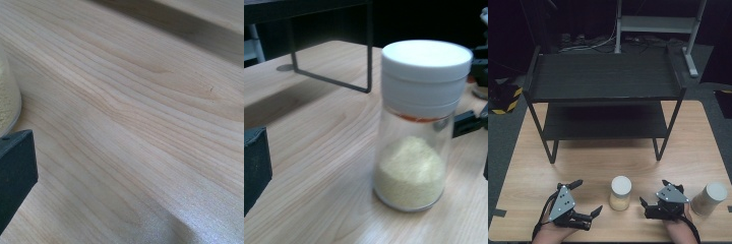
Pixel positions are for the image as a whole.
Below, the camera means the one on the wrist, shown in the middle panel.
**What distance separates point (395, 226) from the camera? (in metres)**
Around 0.202 metres.

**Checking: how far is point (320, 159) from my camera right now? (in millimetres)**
About 267 millimetres.

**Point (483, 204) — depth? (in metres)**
Roughly 0.225 metres from the viewpoint.

